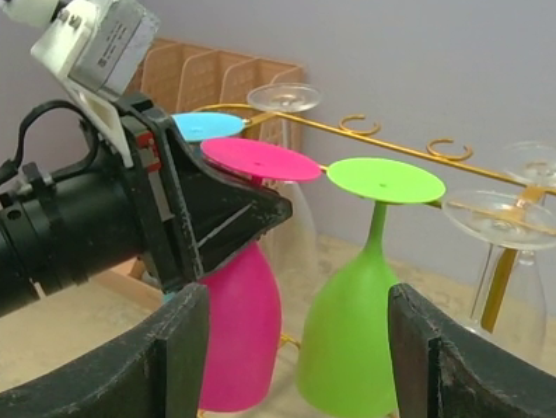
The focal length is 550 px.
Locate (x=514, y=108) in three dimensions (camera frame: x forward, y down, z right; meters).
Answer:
(0.696, -0.128, 0.303)

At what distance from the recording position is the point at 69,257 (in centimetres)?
26.9

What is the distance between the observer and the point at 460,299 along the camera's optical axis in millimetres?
790

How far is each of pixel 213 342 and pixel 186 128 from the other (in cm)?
17.0

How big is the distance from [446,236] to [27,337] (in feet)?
1.97

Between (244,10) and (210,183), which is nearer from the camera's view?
(210,183)

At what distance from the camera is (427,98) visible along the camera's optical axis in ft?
2.49

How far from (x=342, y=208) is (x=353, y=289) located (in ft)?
1.81

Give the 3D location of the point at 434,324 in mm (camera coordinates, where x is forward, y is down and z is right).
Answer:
(108, 23, 31)

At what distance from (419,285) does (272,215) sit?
0.53m

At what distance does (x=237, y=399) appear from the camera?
366 mm

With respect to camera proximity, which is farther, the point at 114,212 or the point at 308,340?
the point at 308,340

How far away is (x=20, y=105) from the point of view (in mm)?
846

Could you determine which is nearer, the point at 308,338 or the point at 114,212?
the point at 114,212

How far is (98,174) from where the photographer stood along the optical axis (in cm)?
28.1

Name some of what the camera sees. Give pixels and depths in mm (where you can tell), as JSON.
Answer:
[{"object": "green glass", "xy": [356, 327]}, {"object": "pink bowl", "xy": [237, 320], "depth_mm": 348}]

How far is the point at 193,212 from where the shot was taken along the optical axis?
30.7 cm

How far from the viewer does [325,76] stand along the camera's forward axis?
839mm
